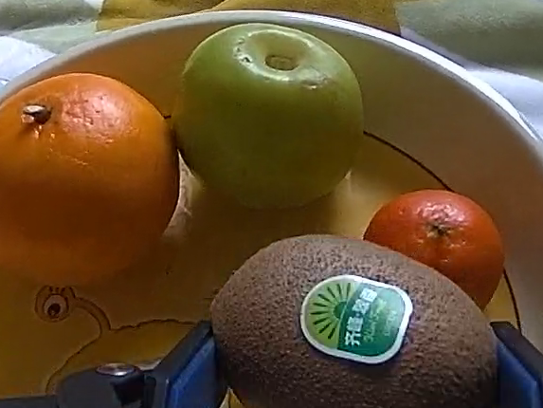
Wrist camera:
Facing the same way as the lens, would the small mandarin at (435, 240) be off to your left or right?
right
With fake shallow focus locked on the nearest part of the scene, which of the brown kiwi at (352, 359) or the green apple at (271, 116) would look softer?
the green apple
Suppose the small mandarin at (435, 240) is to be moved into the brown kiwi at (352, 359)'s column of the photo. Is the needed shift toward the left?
yes
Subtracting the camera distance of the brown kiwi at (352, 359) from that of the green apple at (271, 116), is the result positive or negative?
positive
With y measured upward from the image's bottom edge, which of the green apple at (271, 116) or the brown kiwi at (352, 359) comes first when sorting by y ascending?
the brown kiwi
